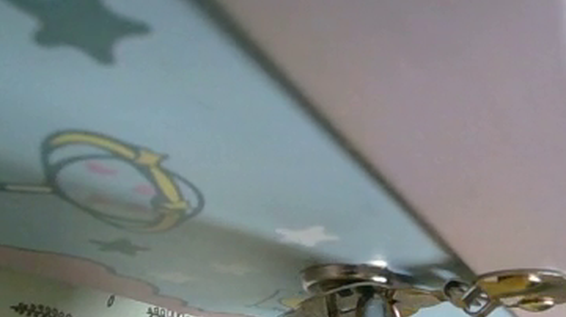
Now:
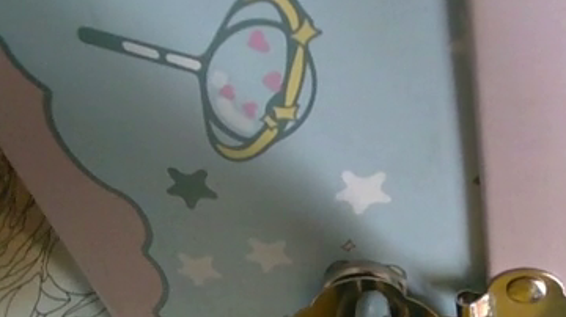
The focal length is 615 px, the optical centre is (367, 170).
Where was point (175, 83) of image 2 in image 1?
moved
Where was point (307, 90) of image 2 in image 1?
moved
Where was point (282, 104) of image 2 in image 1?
moved
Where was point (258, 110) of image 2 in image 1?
moved
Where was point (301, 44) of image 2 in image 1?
moved
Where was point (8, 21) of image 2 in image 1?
out of view
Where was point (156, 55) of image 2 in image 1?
moved
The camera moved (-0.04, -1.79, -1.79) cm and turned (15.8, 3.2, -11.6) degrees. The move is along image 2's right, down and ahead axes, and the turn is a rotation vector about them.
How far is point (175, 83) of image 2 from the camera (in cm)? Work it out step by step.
Match in image 1: it moved, so can't triangulate
Depth by eye ≈ 7.4 cm
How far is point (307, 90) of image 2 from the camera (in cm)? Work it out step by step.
Match in image 1: it moved, so can't triangulate
Depth by eye ≈ 7.2 cm
